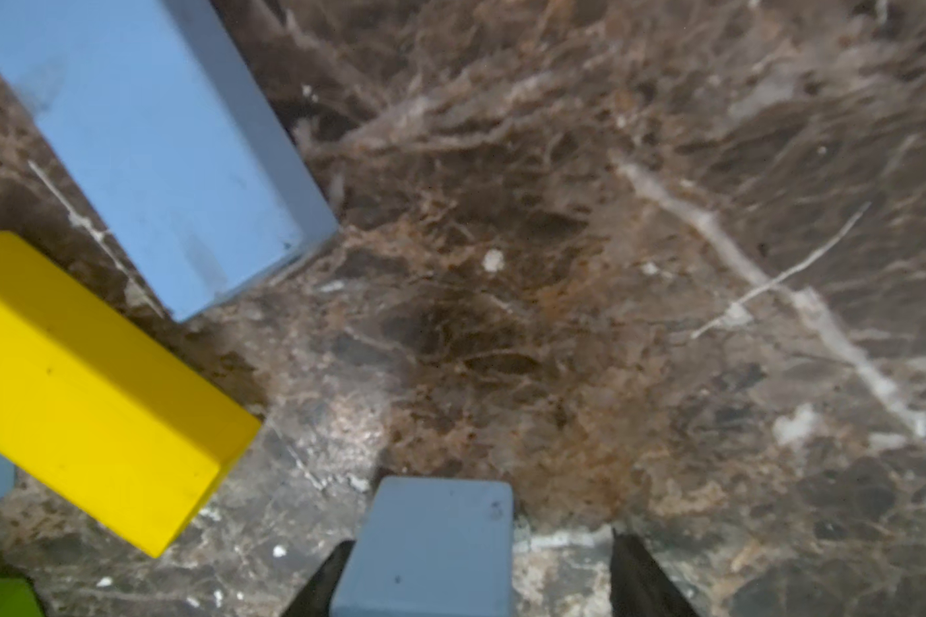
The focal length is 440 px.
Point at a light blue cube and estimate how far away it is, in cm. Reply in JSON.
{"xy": [421, 601], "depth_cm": 7.4}
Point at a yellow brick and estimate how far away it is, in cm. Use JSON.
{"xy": [8, 348], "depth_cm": 7.9}
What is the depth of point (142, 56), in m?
0.063
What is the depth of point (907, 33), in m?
0.069
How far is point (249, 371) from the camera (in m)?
0.094
